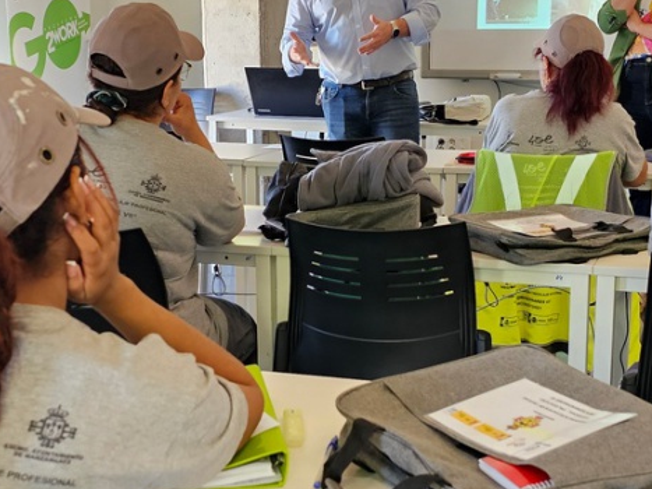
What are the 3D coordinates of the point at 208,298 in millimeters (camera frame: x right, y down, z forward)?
(-280, 129, 2888)

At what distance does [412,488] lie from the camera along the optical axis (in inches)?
50.8

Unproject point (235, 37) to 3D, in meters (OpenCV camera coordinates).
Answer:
(-0.47, -1.07, 6.28)

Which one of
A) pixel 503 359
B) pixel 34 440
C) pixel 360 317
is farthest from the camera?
pixel 360 317

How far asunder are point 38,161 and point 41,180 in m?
0.02

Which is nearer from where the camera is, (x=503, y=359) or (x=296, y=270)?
(x=503, y=359)

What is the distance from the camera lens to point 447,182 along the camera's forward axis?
4109 mm

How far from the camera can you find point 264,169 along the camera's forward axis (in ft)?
15.1

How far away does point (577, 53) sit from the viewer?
3.59 meters

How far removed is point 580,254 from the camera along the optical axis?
8.57 ft

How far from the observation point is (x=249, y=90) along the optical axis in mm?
5513

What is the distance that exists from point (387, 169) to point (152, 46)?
587 mm

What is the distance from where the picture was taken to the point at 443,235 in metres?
2.57

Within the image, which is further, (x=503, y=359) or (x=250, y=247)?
(x=250, y=247)

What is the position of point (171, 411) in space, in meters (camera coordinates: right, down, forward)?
(-0.16, 0.17, 1.25)

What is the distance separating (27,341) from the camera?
4.06 ft

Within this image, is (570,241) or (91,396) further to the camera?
(570,241)

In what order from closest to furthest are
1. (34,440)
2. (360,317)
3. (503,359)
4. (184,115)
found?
(34,440), (503,359), (360,317), (184,115)

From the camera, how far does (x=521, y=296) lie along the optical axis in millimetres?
3467

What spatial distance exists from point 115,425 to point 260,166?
10.9 feet

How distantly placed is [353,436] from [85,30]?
6.24 metres

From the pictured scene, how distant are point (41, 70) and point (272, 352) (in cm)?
443

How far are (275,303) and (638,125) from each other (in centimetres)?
257
